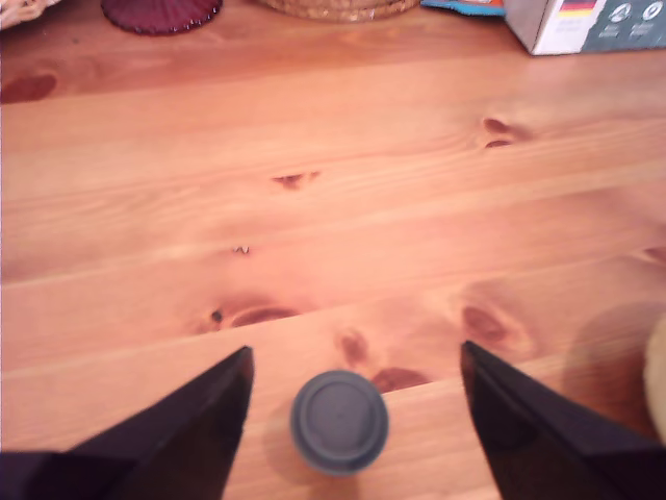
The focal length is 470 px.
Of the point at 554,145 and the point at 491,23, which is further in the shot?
the point at 491,23

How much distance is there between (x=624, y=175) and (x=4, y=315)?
1.179 ft

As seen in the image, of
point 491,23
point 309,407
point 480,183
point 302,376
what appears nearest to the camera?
point 309,407

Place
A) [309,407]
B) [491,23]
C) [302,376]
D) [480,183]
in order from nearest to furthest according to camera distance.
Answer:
1. [309,407]
2. [302,376]
3. [480,183]
4. [491,23]

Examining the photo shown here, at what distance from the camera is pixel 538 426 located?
3.48 inches

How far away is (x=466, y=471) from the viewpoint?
199 mm

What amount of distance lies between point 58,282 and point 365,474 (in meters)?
0.174

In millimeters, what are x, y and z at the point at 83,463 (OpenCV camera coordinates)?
(-34, 29, 64)

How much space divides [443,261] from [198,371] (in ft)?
0.451

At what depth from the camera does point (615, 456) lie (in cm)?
6.9

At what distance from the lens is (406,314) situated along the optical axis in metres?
0.238

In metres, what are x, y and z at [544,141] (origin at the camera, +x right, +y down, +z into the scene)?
(0.139, -0.072, 0.317)

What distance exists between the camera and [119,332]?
0.224 m

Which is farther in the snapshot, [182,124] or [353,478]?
[182,124]

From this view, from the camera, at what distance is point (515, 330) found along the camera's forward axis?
23.7 cm

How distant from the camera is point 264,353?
223mm

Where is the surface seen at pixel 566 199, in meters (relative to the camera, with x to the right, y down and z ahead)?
(0.140, -0.030, 0.288)

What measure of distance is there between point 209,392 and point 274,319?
12.9cm

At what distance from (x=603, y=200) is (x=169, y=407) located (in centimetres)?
28.3

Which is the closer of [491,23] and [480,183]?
[480,183]

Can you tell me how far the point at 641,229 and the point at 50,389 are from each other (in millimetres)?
321

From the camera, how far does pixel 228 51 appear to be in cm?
35.2

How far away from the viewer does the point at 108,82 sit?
1.062 ft
